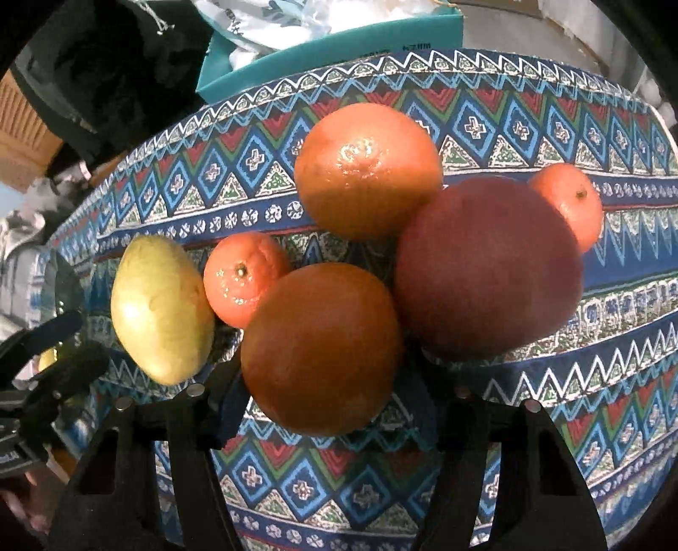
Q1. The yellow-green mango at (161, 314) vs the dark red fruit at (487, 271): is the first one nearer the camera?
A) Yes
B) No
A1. B)

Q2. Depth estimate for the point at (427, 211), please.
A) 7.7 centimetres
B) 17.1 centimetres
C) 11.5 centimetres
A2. A)

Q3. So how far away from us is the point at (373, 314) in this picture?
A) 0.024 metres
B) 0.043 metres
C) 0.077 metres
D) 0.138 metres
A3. C)

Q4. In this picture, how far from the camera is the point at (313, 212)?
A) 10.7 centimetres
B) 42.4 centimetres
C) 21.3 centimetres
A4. A)

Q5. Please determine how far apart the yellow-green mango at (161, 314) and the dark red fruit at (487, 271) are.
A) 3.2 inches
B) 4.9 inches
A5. B)

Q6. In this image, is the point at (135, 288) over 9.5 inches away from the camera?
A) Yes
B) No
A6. B)

